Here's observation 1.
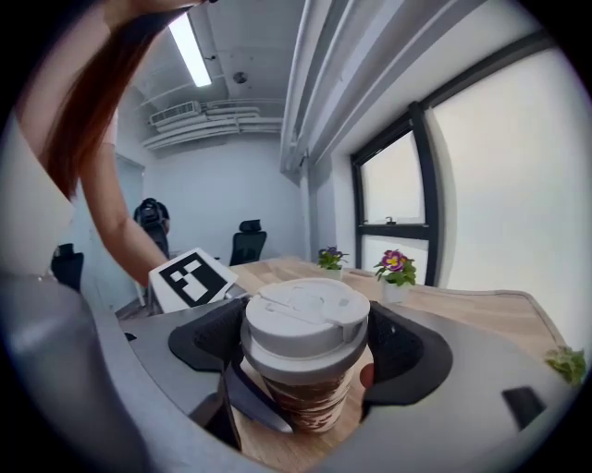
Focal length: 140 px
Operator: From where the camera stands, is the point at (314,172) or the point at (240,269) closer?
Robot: The point at (240,269) sits closer.
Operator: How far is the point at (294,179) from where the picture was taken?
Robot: I'd say 8.0 feet.
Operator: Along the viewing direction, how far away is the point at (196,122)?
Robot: The depth is 5.4 feet.
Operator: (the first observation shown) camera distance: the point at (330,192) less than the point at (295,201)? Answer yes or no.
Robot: yes
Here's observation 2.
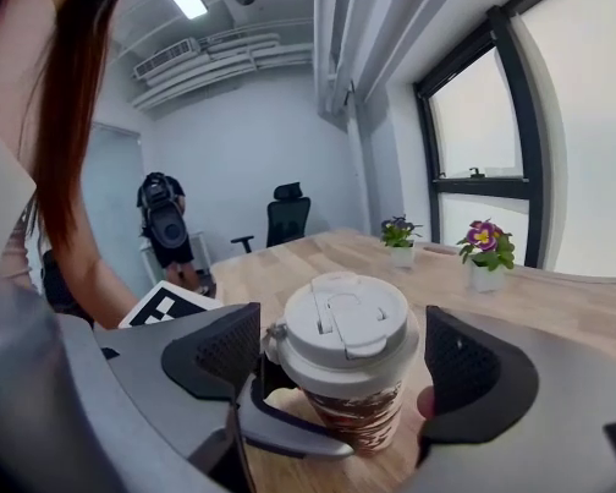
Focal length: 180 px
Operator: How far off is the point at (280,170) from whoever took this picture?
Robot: Depth: 7.6 feet.
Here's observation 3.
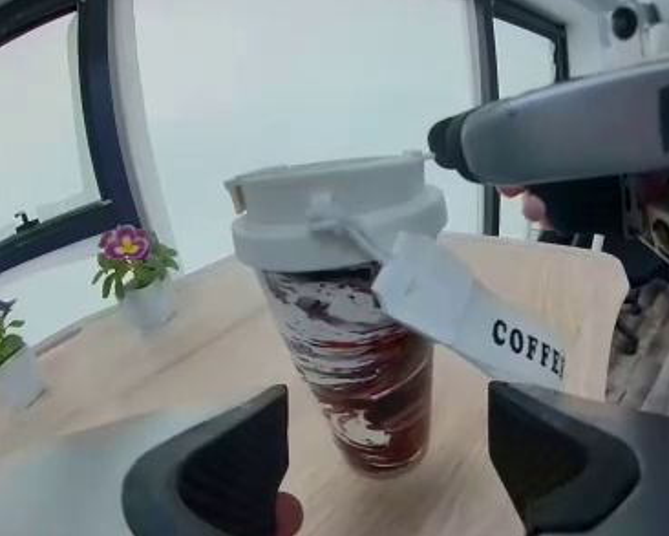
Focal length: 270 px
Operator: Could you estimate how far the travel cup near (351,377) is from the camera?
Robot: The depth is 0.3 feet.
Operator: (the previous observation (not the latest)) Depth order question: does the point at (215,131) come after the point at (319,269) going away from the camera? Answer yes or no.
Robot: yes
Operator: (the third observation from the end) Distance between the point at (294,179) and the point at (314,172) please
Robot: That's roughly 1.5 feet.
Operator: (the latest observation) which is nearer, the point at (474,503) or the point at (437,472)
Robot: The point at (474,503) is the nearer one.
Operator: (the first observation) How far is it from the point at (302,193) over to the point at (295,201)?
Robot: That's roughly 1.1 feet.
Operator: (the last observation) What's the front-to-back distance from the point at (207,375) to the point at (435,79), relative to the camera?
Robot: 2.6 feet.
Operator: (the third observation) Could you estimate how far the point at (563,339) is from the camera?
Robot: I'd estimate 0.7 feet.
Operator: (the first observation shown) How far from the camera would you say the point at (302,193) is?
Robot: 7.0 feet, roughly.
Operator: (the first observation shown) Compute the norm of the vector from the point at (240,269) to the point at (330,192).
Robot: ~4.2 feet
